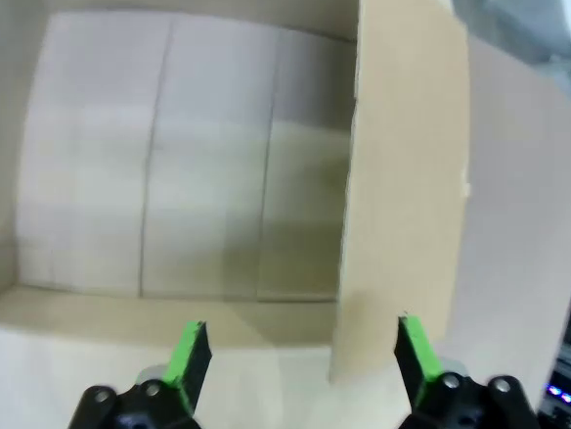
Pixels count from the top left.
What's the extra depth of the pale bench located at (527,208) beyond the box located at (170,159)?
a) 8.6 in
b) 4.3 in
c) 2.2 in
b
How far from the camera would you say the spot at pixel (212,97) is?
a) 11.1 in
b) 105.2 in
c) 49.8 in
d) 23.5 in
a
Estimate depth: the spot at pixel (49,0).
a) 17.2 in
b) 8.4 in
b
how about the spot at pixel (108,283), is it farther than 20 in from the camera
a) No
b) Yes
a
